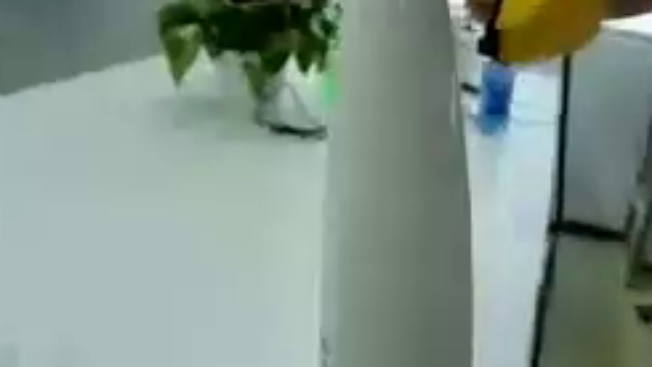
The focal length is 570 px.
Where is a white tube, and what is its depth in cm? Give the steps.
Position in the image: (395, 238)
Edge pixels: (323, 234), (469, 234)
Apparent span = 469 - 323 = 146 px
Real span: about 2.2 cm
Distance from the camera = focal length * real span / apparent span = 570 * 2.2 / 146 = 8.6 cm
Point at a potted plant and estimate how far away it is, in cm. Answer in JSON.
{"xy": [240, 25], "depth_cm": 98.0}
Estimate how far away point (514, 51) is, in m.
0.101
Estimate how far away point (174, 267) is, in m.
0.537
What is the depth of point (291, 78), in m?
1.087
